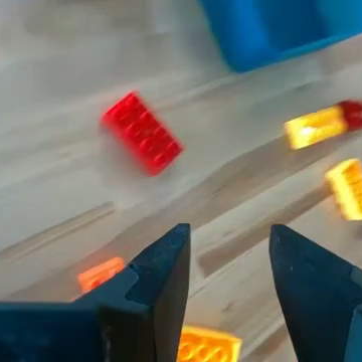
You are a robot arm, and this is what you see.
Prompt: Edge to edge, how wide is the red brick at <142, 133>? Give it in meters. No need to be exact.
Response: 0.04

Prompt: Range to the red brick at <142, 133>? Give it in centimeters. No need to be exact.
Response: 26

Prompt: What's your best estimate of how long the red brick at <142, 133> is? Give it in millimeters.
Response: 64

